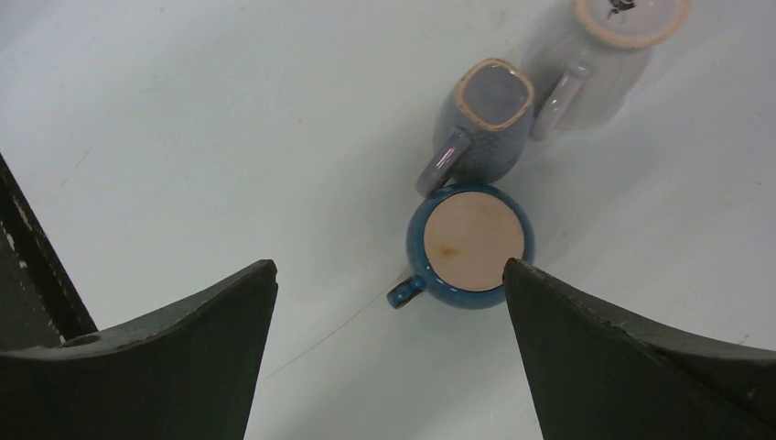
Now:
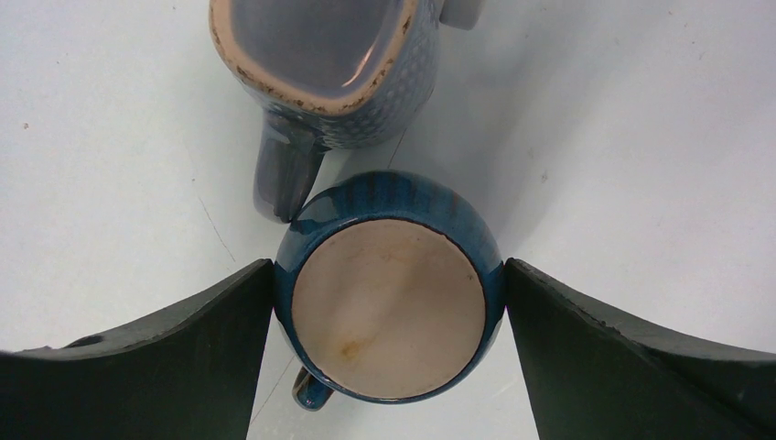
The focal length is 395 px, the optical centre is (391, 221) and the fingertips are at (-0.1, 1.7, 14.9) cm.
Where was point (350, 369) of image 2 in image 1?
[443, 264]
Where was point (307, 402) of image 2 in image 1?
[398, 296]
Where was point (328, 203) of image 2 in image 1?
[458, 183]
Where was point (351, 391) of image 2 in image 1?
[439, 277]
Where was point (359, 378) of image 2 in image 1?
[446, 271]
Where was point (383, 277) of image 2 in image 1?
[477, 220]
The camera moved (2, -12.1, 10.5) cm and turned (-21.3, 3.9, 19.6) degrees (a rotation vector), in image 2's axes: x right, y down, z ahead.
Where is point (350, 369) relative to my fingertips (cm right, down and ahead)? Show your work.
In image 1: (443, 264)
Lens distortion: small
Corrected for the turn = (443, 264) rotated by (21.3, -3.9, -19.6) degrees = (404, 101)
Shift in y = 101 - 369 = -268 px
Pixels from centre = 101 - 221 = -120 px
Depth = (focal length · move down - pixels from centre · move ahead) / shift = (395 · (-12.1) - (-120) · 10.5) / (-268) = (-4779.5 - (-1260)) / (-268) = -3519.5 / (-268) = 13.1 cm
Right of the camera = (x - centre x) · depth / focal length = (350 - 391) · 13.1 / 395 = -1.4 cm
Down from the camera = (y - centre y) · depth / focal length = (369 - 221) · 13.1 / 395 = 4.9 cm
Offset = (right, down, depth) - fingertips = (-1.4, 4.9, 13.1) - (-0.1, 1.7, 14.9) = (-1.3, 3.2, -1.8) cm
Would the fingertips close on that exact spot? maybe
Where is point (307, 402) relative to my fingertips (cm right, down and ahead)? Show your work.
In image 1: (398, 296)
Lens distortion: small
Corrected for the turn = (398, 296) rotated by (21.3, -3.9, -19.6) degrees = (371, 148)
Shift in y = 148 - 402 = -254 px
Pixels from centre = 148 - 221 = -73 px
Depth = (focal length · move down - pixels from centre · move ahead) / shift = (395 · (-12.1) - (-73) · 10.5) / (-254) = (-4779.5 - (-766.5)) / (-254) = -4013 / (-254) = 15.8 cm
Right of the camera = (x - centre x) · depth / focal length = (307 - 391) · 15.8 / 395 = -3.4 cm
Down from the camera = (y - centre y) · depth / focal length = (402 - 221) · 15.8 / 395 = 7.2 cm
Offset = (right, down, depth) - fingertips = (-3.4, 7.2, 15.8) - (-0.1, 1.7, 14.9) = (-3.3, 5.5, 0.9) cm
Would the fingertips close on that exact spot? no
